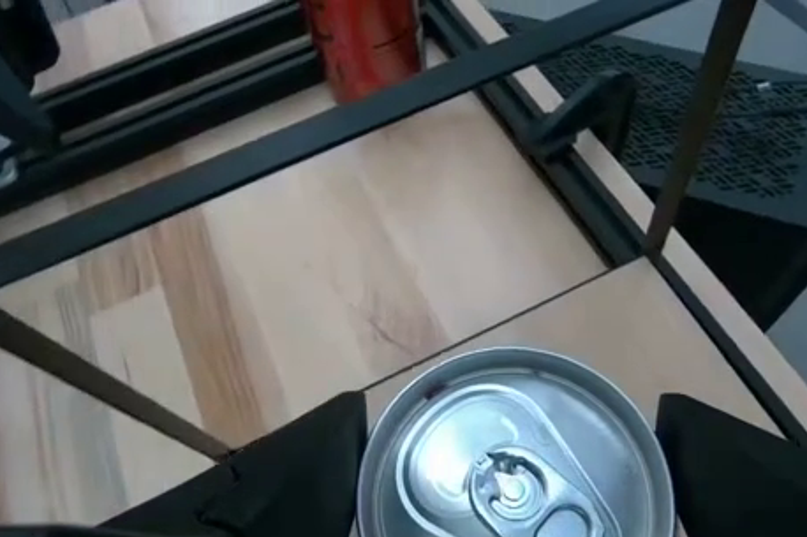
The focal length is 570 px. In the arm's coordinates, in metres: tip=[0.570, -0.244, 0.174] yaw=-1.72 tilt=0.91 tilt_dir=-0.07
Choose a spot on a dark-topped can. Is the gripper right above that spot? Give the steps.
Dark-topped can: pixel (515, 536)
Going straight down, the gripper lands at: (516, 416)
Error right in the image ~ -0.001 m
Error up in the image ~ -0.022 m
Image right, in the arm's axes = (cos(yaw), sin(yaw)) = (cos(-1.72), sin(-1.72)) = (-0.149, -0.989)
Image up, in the arm's axes = (-sin(yaw), cos(yaw)) = (0.989, -0.149)
Move = error right * image right + error up * image up = -0.001 * (-0.149, -0.989) + (-0.022) * (0.989, -0.149) = (-0.022, 0.004) m
Goal = tip + move = (0.570, -0.244) + (-0.022, 0.004) = (0.548, -0.240) m
Length of the move = sqrt((-0.022)**2 + 0.004**2) = 0.022 m
Lined up (within 0.02 m)? 0.022 >= 0.02, so no
